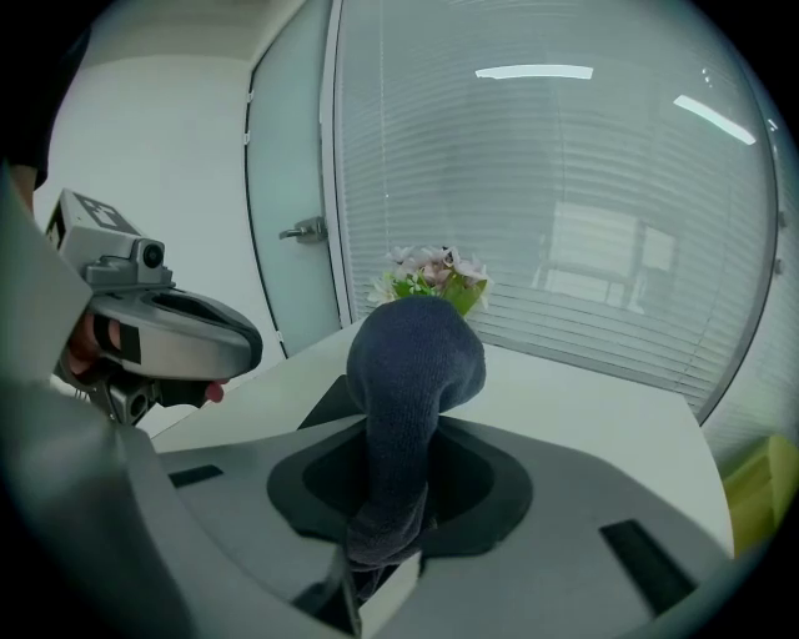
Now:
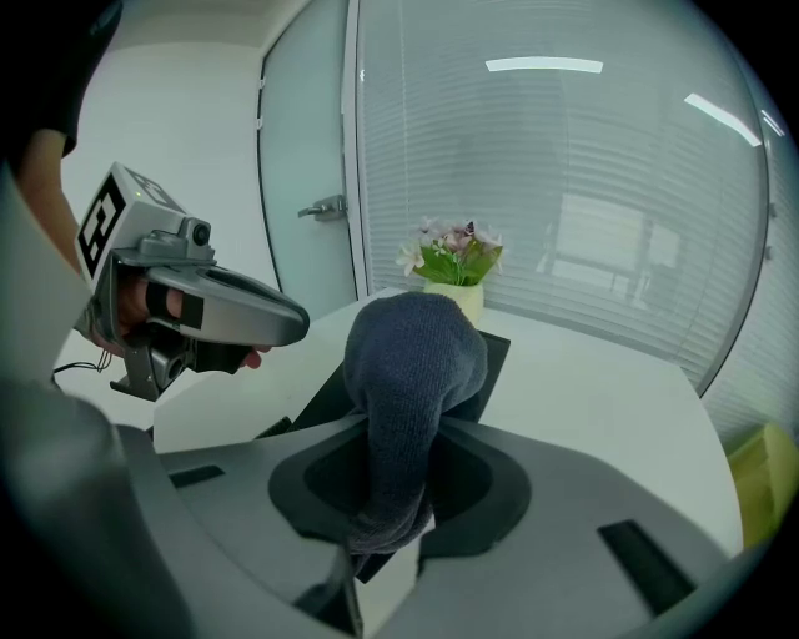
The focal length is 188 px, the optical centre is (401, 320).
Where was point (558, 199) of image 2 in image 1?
[553, 217]
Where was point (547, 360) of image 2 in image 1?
[539, 409]
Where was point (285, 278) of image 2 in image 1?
[274, 303]
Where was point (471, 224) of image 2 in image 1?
[449, 254]
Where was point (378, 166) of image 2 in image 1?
[357, 186]
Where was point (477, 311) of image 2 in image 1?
hidden
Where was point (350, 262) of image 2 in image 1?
[332, 287]
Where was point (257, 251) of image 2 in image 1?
[246, 274]
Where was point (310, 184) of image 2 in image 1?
[292, 204]
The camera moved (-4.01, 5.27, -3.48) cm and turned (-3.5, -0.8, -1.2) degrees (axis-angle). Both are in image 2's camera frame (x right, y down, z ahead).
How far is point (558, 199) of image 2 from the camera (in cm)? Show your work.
Match in image 1: (553, 217)
Lens distortion: too large to triangulate
Estimated depth ≈ 26.1 cm
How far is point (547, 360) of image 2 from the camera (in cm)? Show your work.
Match in image 1: (539, 409)
Lens distortion: too large to triangulate
Estimated depth ≈ 25.6 cm
